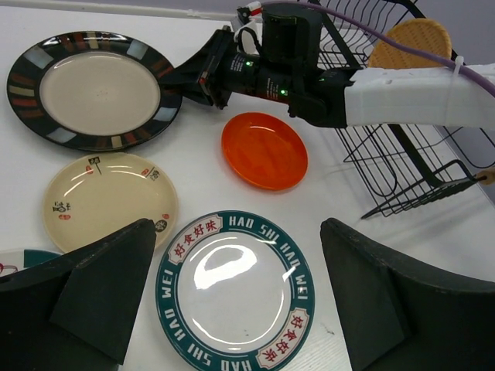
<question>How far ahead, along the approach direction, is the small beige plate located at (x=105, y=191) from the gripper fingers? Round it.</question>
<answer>around 16 cm</answer>
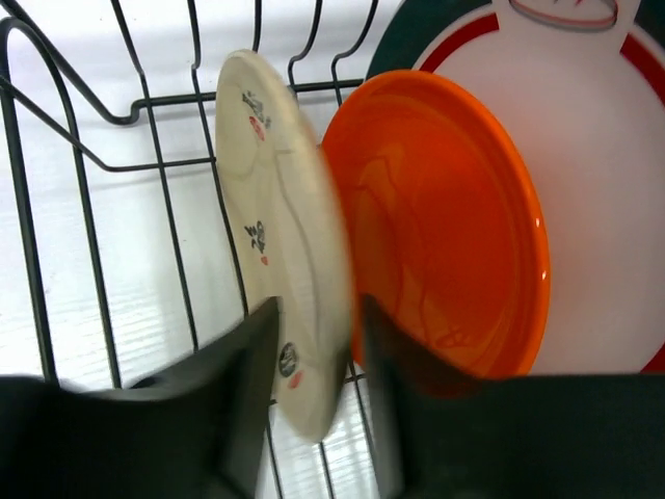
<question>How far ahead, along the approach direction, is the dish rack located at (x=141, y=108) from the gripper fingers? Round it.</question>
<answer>around 13 cm</answer>
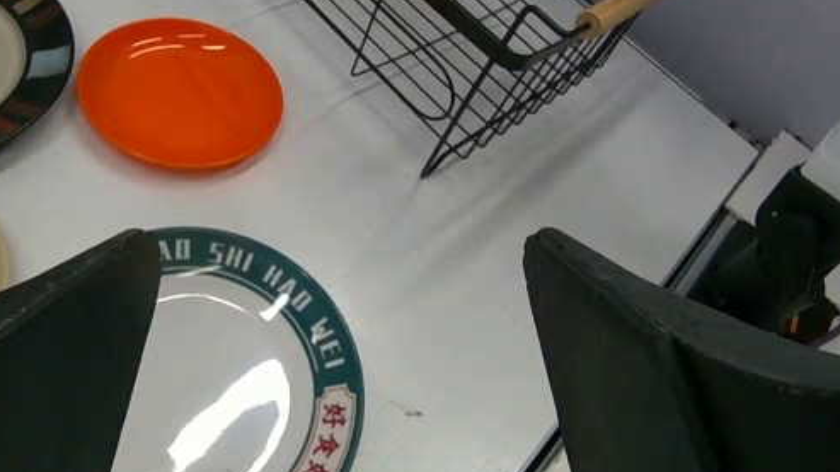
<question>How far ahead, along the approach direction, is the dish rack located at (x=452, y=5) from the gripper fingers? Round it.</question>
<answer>around 28 cm</answer>
